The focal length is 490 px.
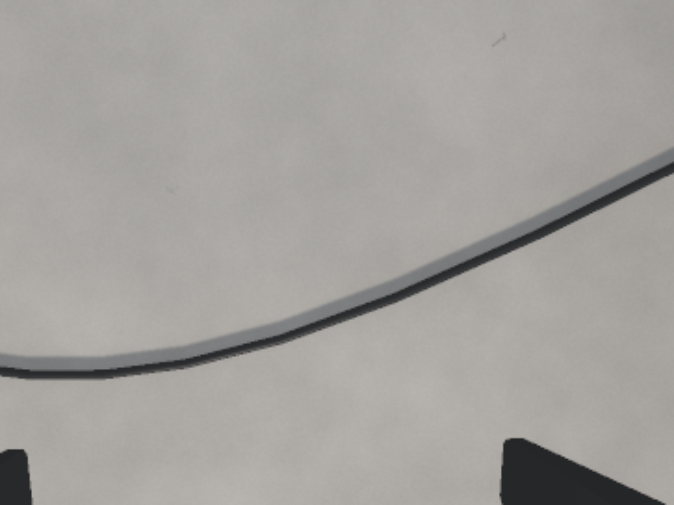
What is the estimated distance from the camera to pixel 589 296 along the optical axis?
0.17m

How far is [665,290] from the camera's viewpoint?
174 mm

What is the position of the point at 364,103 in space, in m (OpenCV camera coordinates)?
(0.007, -0.045, 0.154)

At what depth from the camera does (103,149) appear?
14.3cm

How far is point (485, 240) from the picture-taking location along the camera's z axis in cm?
16.4

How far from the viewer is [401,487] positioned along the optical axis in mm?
168

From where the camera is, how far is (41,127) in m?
0.14

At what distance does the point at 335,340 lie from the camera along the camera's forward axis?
16.0cm

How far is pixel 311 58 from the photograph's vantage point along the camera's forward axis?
15.0cm

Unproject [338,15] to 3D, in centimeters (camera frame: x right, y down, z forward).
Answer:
(-0.1, -6.9, 15.0)

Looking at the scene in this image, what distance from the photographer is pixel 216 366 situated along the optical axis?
6.09 inches
